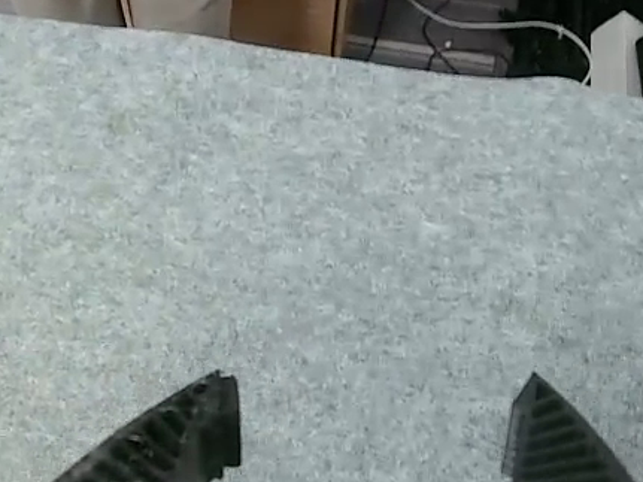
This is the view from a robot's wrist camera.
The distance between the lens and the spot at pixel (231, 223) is 355 millimeters.
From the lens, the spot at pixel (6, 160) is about 367 millimeters away.
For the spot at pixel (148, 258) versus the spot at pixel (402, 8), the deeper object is the spot at pixel (402, 8).
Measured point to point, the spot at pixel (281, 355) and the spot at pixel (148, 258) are 86 millimeters apart.
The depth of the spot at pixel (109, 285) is 339 millimeters.
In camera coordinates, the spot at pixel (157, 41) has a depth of 402 millimeters.
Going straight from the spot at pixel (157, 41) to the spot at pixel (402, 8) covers 944 millimeters.
